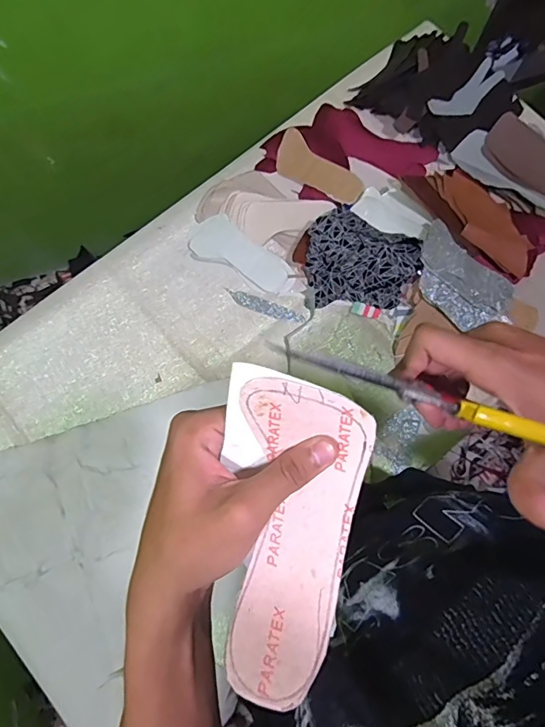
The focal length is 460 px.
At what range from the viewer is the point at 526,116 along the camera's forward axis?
0.797m

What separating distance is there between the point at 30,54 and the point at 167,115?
1.119 feet

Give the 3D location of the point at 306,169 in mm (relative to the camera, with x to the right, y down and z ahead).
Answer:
(59, -335, 787)

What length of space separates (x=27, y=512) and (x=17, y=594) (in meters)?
0.106

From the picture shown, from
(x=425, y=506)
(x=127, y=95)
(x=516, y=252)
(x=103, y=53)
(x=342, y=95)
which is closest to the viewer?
(x=425, y=506)

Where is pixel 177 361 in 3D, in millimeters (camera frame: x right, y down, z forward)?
(-151, -3, 723)

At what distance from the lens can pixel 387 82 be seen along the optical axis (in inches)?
30.98

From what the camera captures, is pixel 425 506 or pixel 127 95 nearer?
pixel 425 506

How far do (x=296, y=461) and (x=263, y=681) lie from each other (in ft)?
0.344

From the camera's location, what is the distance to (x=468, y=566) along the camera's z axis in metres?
0.295

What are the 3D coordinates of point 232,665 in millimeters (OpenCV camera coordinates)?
(-20, 150, 226)

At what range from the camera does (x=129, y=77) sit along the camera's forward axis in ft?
3.359

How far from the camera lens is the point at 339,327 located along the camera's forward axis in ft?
2.443

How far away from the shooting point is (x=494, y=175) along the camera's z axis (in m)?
0.776

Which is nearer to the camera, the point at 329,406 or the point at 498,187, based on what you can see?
the point at 329,406

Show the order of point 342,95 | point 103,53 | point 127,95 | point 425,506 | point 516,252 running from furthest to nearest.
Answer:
point 127,95 → point 103,53 → point 342,95 → point 516,252 → point 425,506

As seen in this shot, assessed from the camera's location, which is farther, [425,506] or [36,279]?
[36,279]

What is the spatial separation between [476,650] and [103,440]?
584 mm

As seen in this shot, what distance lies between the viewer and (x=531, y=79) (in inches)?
60.46

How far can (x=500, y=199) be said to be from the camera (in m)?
0.789

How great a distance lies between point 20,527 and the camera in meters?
0.654

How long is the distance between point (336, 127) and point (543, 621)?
2.687 ft

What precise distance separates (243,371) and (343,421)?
0.060 meters
